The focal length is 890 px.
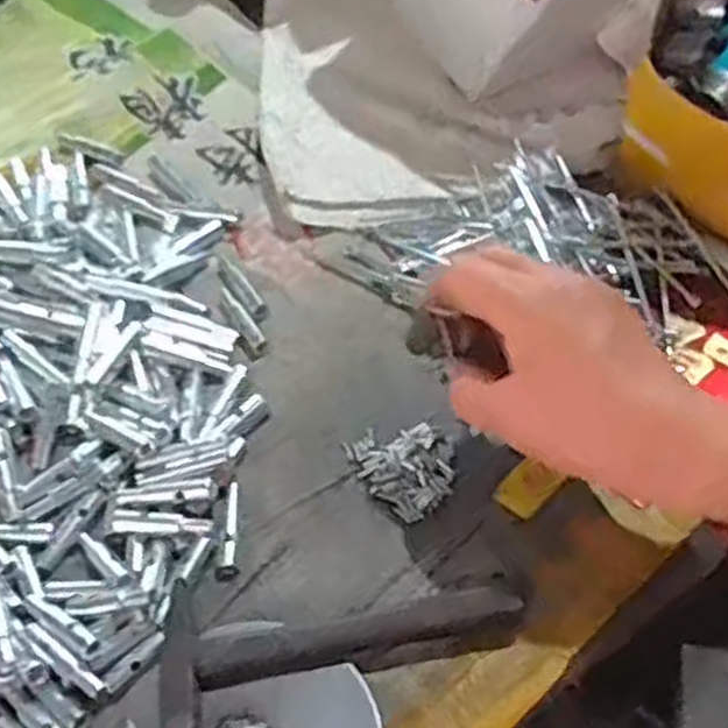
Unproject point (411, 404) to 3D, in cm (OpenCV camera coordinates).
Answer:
(2.8, 2.6, 50.0)

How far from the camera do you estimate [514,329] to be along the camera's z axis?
373 mm

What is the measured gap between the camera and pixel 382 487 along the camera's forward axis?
0.467 meters

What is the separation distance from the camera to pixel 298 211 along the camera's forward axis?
59.2cm

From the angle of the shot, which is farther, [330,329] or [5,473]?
[330,329]

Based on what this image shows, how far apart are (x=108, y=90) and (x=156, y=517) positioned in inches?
14.04

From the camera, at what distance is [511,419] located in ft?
1.227

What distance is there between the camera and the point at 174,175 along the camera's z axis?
2.080ft

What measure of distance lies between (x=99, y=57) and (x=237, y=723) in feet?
1.685

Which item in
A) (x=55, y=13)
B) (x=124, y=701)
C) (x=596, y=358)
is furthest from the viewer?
(x=55, y=13)

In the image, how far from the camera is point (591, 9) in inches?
25.30

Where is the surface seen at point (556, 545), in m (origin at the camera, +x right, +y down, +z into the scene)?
(0.098, 0.094, 0.439)

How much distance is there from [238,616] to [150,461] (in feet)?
0.328

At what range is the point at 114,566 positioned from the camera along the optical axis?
447mm

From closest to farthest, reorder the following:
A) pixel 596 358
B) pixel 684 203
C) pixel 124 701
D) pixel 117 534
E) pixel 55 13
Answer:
1. pixel 596 358
2. pixel 124 701
3. pixel 117 534
4. pixel 684 203
5. pixel 55 13

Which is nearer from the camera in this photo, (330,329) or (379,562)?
(379,562)

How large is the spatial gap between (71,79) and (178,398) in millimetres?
301

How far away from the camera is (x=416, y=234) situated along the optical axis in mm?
575

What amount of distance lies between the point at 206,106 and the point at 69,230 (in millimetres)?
145

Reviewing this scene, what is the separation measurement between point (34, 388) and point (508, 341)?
0.968ft

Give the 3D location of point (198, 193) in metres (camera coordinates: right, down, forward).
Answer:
(-0.108, -0.107, 0.622)

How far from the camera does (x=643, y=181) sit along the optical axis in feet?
1.842

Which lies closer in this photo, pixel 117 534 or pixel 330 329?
pixel 117 534
